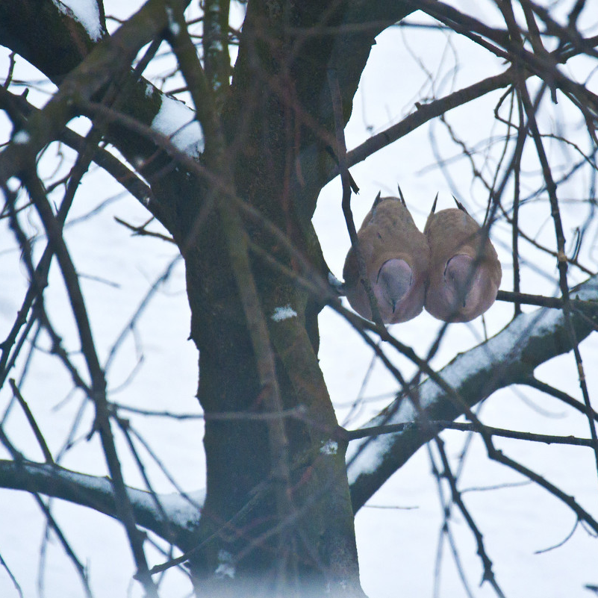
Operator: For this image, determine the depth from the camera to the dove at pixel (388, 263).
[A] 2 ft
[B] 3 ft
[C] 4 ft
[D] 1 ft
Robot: [C] 4 ft
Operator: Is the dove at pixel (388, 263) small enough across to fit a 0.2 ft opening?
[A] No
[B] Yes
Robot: [A] No
